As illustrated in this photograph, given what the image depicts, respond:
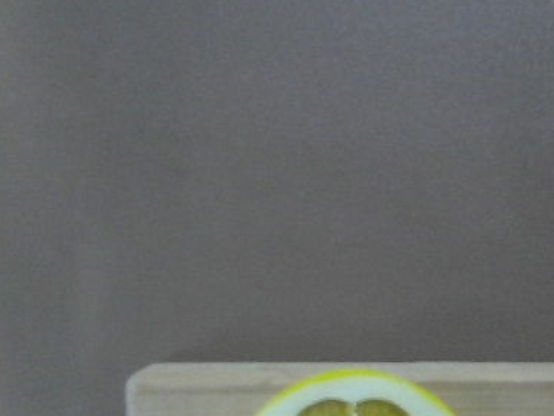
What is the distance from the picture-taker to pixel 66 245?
0.172 m

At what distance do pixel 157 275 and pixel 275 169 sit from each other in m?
0.039

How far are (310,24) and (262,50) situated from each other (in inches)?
0.54

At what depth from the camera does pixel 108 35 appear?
0.574 ft

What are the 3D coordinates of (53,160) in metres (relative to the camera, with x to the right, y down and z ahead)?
(-0.056, -0.012, 0.174)

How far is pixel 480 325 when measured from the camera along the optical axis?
0.158 meters

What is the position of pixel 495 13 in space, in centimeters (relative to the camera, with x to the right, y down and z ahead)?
(5.4, -4.8, 16.4)

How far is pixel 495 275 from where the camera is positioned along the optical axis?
0.522 feet

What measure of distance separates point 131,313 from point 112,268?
12 mm

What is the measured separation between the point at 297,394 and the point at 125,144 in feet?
0.250

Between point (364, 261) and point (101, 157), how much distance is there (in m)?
0.071

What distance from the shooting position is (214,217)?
0.168 meters

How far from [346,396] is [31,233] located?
9.0 cm

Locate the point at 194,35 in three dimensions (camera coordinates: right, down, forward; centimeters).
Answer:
(-2.0, -4.3, 17.2)

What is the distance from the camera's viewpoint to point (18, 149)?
176 mm

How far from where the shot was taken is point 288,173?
0.167 metres

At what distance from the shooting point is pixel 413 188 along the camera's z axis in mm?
163

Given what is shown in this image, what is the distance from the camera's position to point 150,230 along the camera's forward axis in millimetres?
170
